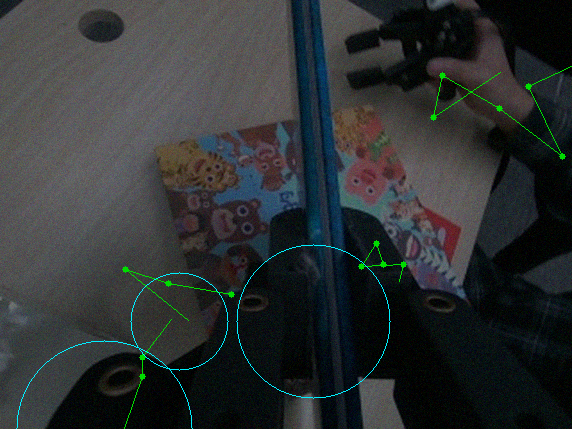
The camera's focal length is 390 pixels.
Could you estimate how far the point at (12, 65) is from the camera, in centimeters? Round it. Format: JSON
{"result_cm": 41}
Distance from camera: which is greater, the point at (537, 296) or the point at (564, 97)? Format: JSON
{"result": "point at (564, 97)"}
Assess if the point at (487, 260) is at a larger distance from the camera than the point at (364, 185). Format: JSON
{"result": true}
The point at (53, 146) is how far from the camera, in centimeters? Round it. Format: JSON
{"result_cm": 39}
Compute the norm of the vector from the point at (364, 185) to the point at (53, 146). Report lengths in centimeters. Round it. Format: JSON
{"result_cm": 33}
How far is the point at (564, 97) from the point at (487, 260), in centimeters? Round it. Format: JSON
{"result_cm": 156}
